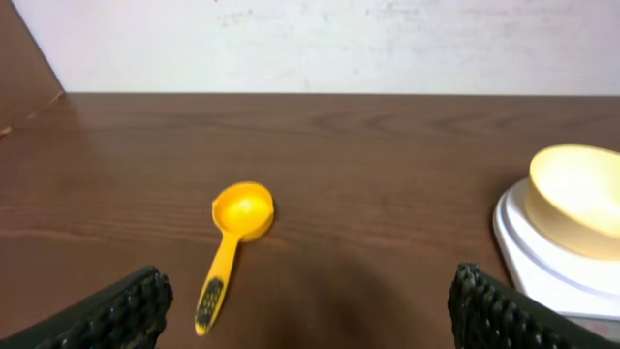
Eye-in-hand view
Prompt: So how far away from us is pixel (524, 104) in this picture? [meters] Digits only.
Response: 0.536

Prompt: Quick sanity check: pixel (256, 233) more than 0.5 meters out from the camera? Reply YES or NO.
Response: NO

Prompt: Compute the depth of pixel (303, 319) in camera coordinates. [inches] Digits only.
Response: 10.8

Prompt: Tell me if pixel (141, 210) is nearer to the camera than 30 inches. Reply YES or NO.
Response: YES

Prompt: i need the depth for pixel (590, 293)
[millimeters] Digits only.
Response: 257

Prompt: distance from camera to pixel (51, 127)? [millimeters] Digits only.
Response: 532

